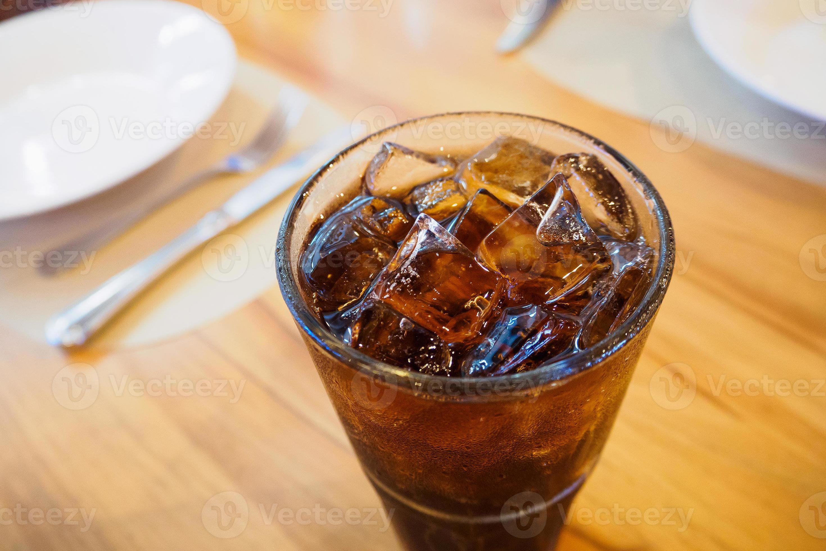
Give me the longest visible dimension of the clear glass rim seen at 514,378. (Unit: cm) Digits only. 8.8
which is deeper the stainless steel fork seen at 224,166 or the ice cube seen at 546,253 stainless steel fork
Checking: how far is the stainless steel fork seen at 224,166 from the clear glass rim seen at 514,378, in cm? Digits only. 23.7
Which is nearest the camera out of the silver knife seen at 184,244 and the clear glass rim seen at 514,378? clear glass rim
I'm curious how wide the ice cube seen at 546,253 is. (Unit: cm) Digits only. 2.6
